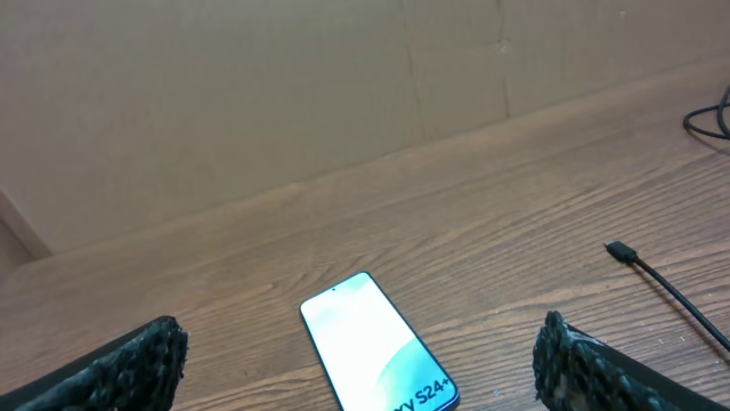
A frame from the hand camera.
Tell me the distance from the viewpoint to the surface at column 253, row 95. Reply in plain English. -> By my estimate, the surface at column 253, row 95 is 56.0 cm from the camera.
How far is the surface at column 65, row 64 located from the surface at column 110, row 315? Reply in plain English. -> Measured in 3D, the distance from the surface at column 65, row 64 to the surface at column 110, row 315 is 35.3 cm.
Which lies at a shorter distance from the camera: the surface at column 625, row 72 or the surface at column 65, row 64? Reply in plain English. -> Measured from the camera, the closer of the surface at column 625, row 72 and the surface at column 65, row 64 is the surface at column 65, row 64.
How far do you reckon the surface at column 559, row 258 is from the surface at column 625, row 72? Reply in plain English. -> Measured point to point, the surface at column 559, row 258 and the surface at column 625, row 72 are 48.1 cm apart.
